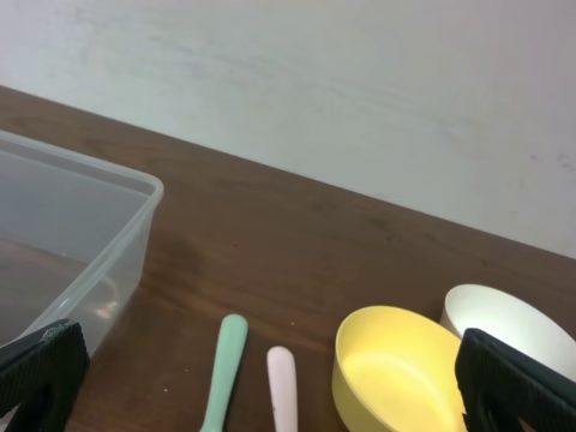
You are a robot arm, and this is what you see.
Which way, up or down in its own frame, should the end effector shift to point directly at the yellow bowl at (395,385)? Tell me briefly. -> Go down.
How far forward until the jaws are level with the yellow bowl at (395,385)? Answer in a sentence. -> Only counting the approach direction, the yellow bowl at (395,385) is forward of the fingertip plane by 156 mm.
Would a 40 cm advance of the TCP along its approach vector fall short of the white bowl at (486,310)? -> No.
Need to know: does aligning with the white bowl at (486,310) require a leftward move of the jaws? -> No.
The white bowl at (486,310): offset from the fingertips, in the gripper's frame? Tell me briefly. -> Move 219 mm right, 176 mm down and 241 mm forward.
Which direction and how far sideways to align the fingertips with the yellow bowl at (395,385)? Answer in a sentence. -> To be in line with the yellow bowl at (395,385), the fingertips should slide 104 mm right.
